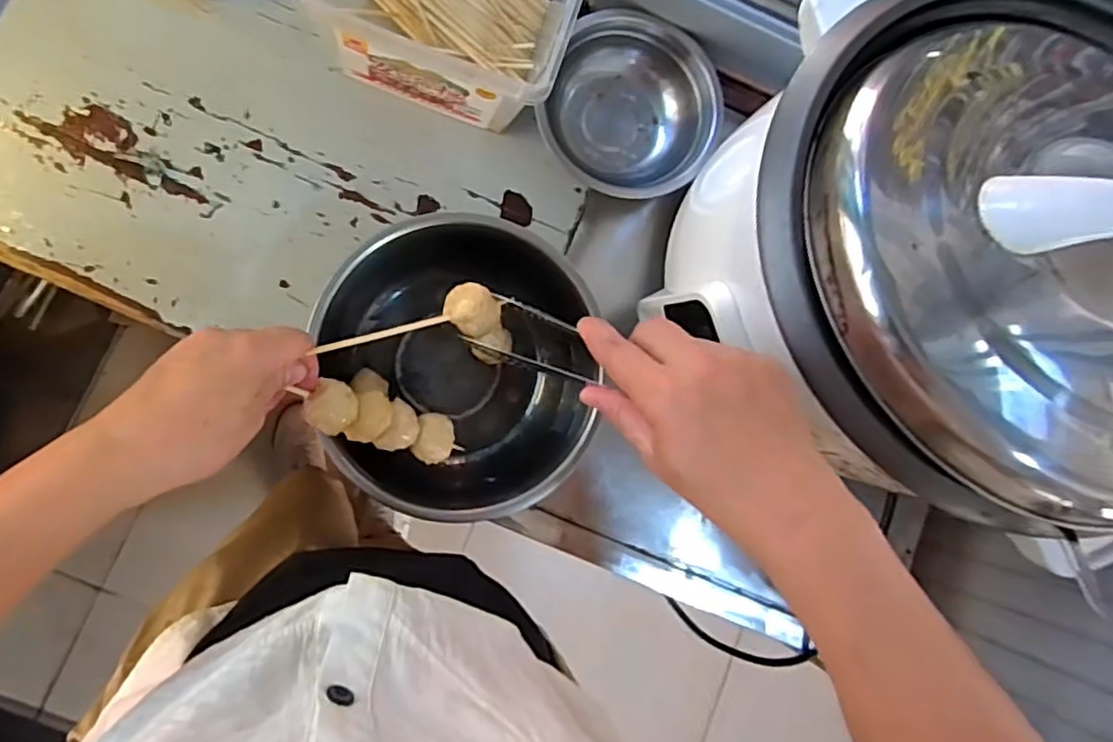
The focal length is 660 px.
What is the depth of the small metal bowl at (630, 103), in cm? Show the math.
Opposite edges: (630, 11), (630, 200)
Physical size ≈ 16.7 cm
Size in pixels = 200 − 11 = 189 px
Distance = focal length × physical size / size in pixels = 660 × 16.7 / 189 = 58.3 cm
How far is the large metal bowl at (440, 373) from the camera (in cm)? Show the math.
Opposite edges: (451, 213), (451, 523)
Physical size ≈ 24.6 cm
Size in pixels = 523 − 213 = 310 px
Distance = focal length × physical size / size in pixels = 660 × 24.6 / 310 = 52.4 cm
